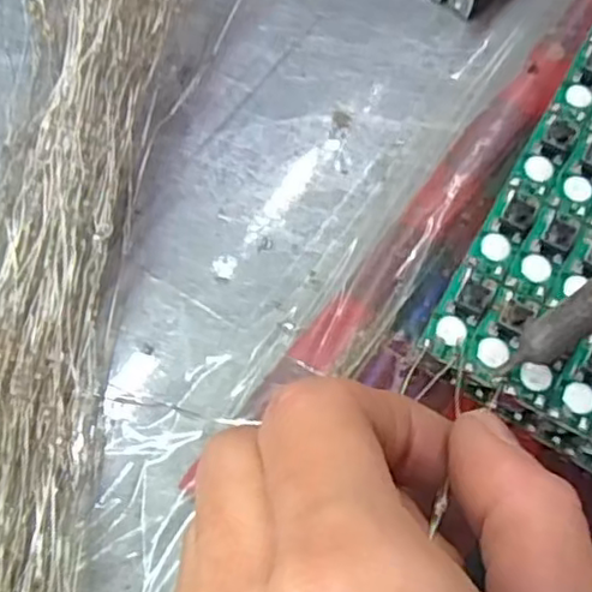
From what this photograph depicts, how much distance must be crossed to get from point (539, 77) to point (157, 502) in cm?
15.1

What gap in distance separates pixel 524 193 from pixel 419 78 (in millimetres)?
67

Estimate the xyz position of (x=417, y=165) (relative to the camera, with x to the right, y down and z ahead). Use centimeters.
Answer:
(3.2, -3.3, 21.3)

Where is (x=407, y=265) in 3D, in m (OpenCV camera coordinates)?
(0.027, -0.006, 0.193)

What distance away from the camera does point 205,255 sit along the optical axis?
198 mm

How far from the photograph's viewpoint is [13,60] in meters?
0.219

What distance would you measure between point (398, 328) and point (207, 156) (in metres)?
0.070

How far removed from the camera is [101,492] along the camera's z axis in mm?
170

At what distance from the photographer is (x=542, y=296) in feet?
0.533

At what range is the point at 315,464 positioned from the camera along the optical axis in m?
0.103

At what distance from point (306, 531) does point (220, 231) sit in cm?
12.2

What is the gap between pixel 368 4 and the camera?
23.5 centimetres

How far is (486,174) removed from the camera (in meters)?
0.207

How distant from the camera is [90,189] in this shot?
182mm

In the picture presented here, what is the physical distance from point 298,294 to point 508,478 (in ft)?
0.282

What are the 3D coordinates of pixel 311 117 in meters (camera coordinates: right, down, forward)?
(0.004, -0.047, 0.218)

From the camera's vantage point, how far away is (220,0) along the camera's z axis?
0.761 ft

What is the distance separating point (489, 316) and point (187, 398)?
0.072 meters
